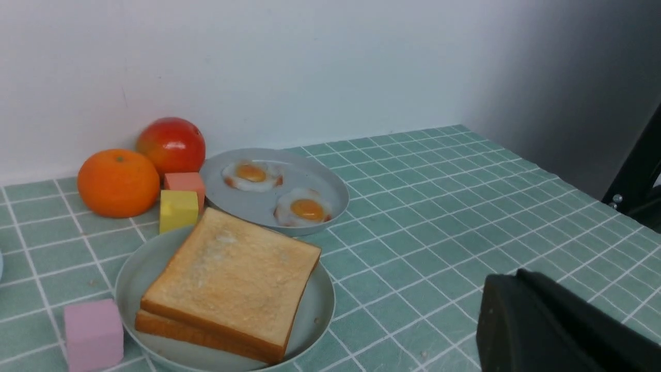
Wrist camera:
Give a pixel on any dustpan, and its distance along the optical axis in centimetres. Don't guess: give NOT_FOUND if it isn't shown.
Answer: NOT_FOUND
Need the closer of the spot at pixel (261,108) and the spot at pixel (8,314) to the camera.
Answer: The spot at pixel (8,314)
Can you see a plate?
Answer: Yep
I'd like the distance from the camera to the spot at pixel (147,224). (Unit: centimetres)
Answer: 49.0 centimetres
